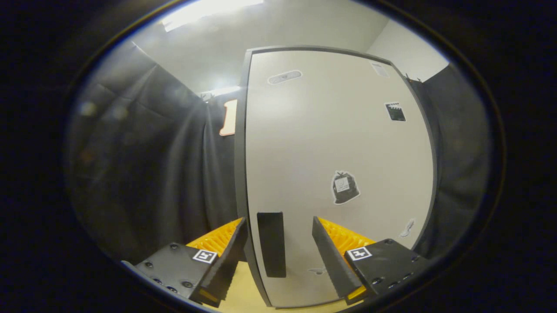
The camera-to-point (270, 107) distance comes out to 186 millimeters.
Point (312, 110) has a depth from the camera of 179 millimeters.
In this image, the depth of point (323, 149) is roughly 171 millimeters.
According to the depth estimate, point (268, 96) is 189 millimeters from the camera.
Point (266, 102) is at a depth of 188 millimeters.
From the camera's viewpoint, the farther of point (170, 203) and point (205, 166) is point (205, 166).
